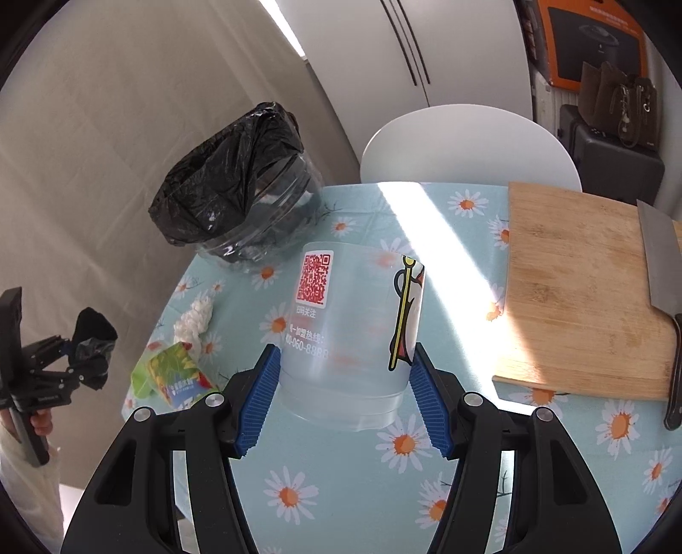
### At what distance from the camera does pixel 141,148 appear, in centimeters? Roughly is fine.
About 50 centimeters.

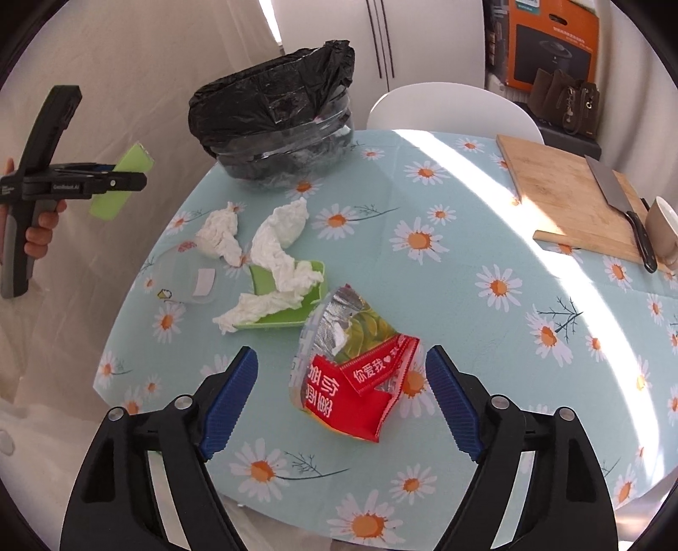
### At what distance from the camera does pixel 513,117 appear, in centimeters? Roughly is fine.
About 36 centimeters.

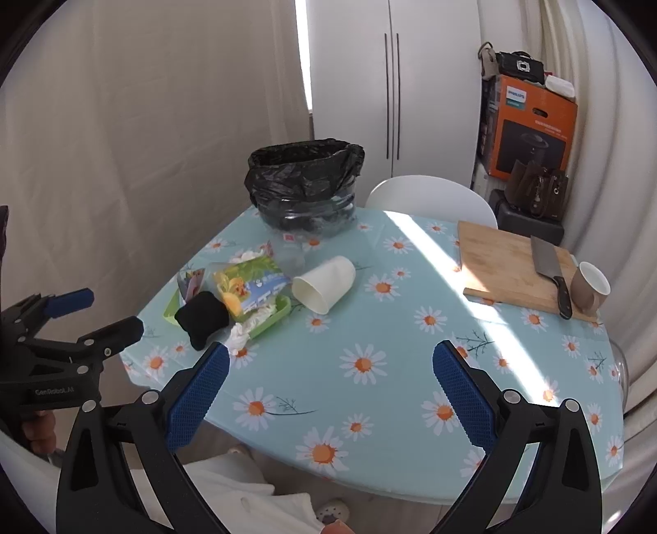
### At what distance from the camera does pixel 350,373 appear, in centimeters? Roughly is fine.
About 32 centimeters.

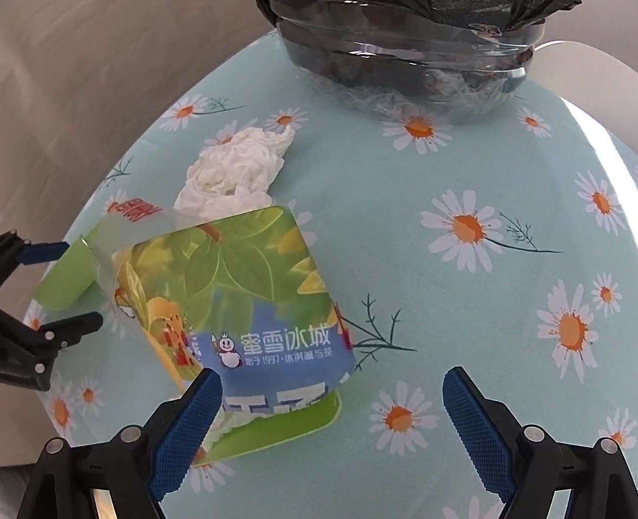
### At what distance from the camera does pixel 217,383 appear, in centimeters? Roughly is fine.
About 10 centimeters.

